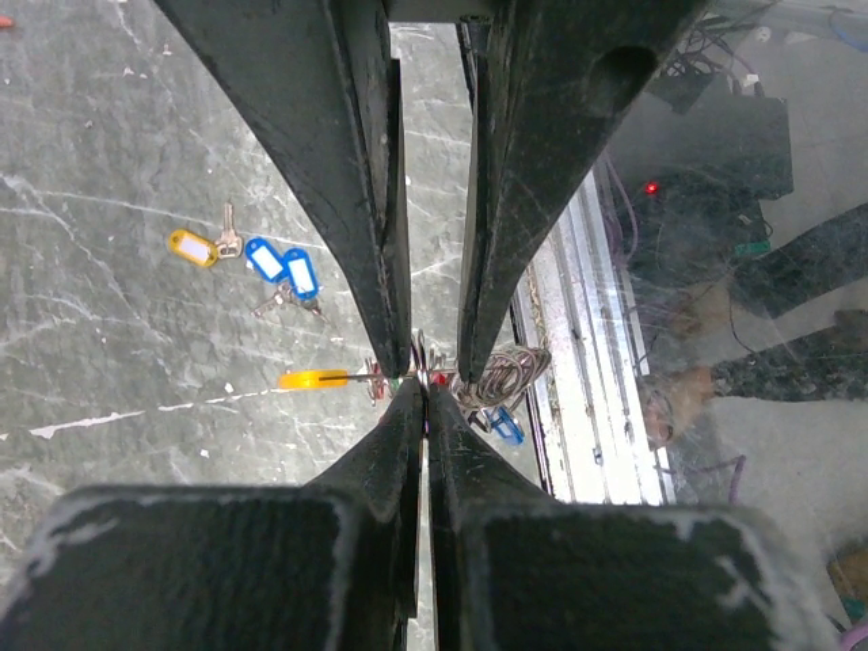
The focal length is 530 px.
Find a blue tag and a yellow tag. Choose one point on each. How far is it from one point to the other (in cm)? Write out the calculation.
Blue tag: pixel (266, 261), depth ≈ 47.5 cm
Yellow tag: pixel (185, 243), depth ≈ 47.7 cm
Offset in the image plane ≈ 7.7 cm
Depth offset = 47.7 - 47.5 = 0.2 cm
Straight-line distance = sqrt(offset in the image plane^2 + depth offset^2) = sqrt(7.7^2 + 0.2^2) = 7.7 cm
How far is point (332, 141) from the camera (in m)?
0.07
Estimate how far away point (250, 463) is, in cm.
45.5
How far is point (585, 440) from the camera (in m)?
0.46
